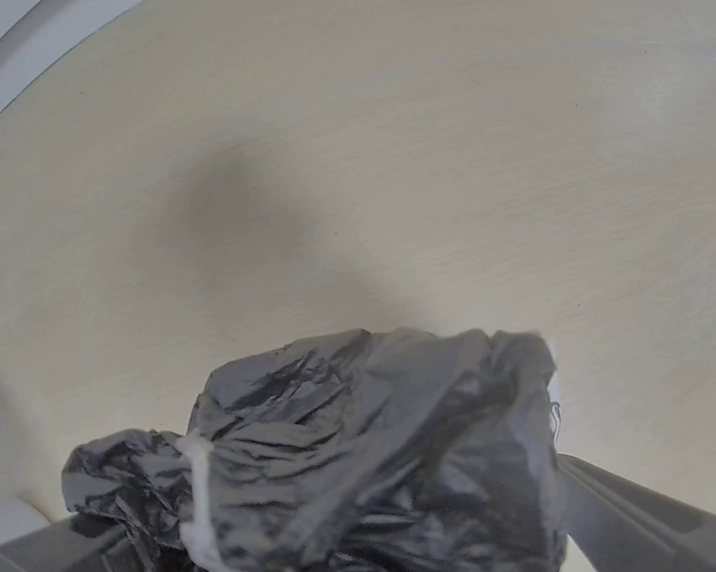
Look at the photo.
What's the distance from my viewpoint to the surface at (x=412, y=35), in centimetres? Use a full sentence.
Seen from the camera, the surface at (x=412, y=35) lies at a depth of 21.1 centimetres.
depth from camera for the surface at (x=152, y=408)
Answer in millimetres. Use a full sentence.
The depth of the surface at (x=152, y=408) is 187 millimetres.
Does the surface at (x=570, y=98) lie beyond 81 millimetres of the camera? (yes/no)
yes
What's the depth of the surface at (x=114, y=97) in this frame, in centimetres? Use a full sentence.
In this image, the depth of the surface at (x=114, y=97) is roughly 23.7 centimetres.
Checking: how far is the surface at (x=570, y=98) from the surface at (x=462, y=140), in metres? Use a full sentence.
distance from the surface at (x=570, y=98) to the surface at (x=462, y=140) is roughly 0.098 metres
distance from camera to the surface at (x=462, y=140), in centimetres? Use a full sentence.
The depth of the surface at (x=462, y=140) is 19.3 centimetres.
